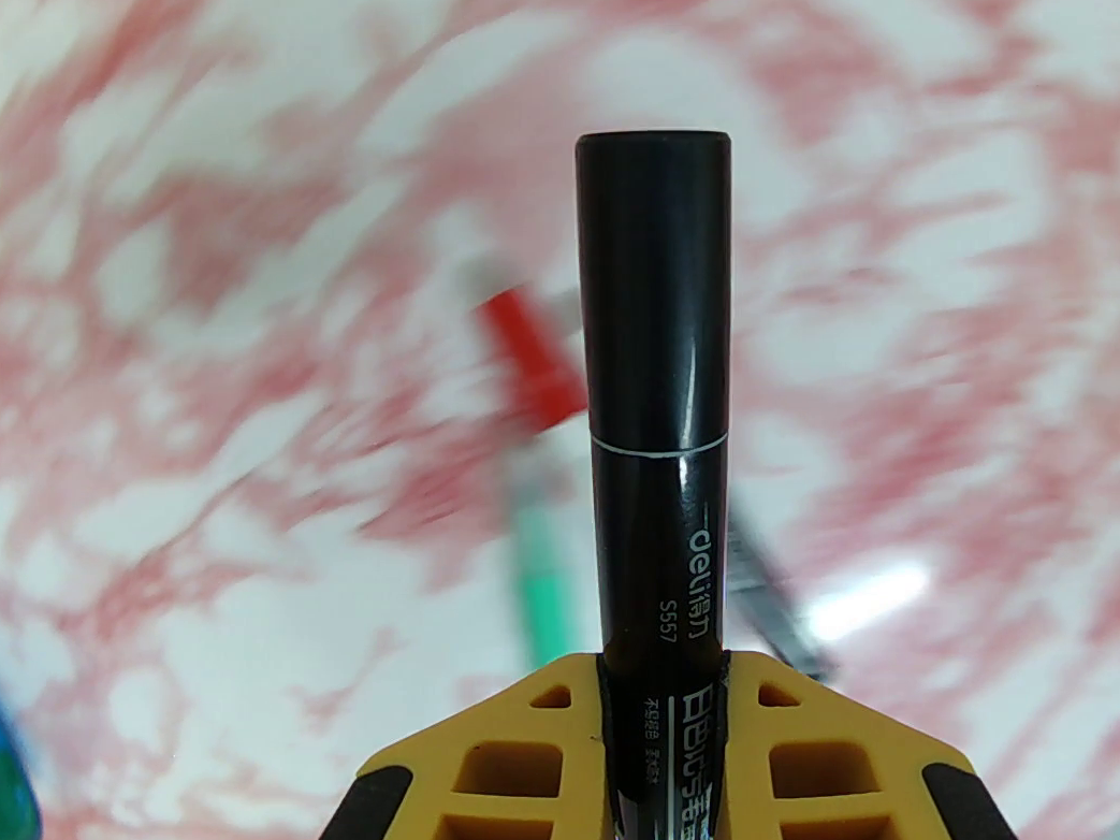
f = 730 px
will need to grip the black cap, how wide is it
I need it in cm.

1.4

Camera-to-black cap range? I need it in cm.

6.5

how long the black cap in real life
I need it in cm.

3.0

